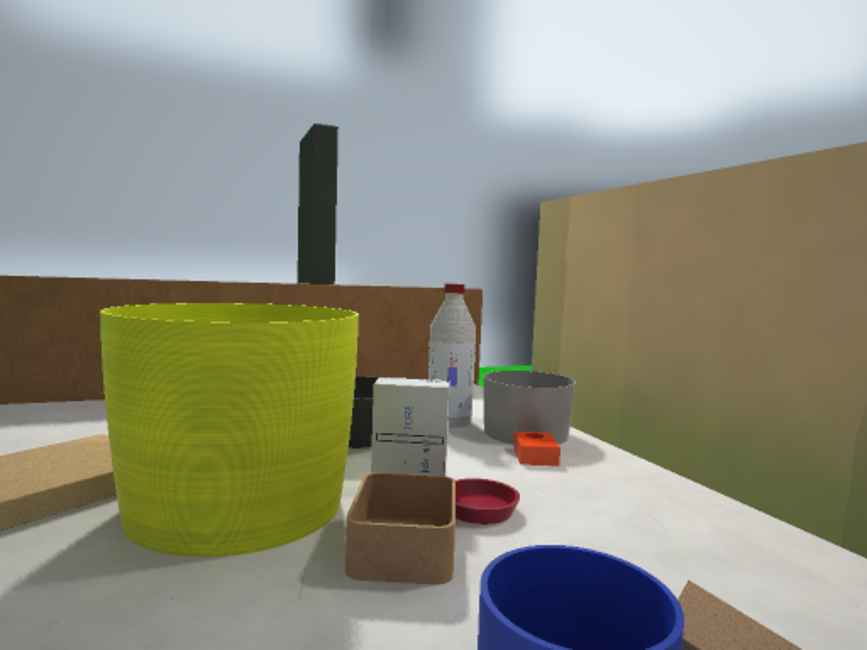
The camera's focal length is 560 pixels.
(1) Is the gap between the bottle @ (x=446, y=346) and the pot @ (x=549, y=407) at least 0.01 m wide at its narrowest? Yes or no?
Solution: yes
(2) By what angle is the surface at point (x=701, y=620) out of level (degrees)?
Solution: 19
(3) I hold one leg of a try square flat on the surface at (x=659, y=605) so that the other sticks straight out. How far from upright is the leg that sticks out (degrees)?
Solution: 89
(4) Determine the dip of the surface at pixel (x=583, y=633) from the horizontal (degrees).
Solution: 89
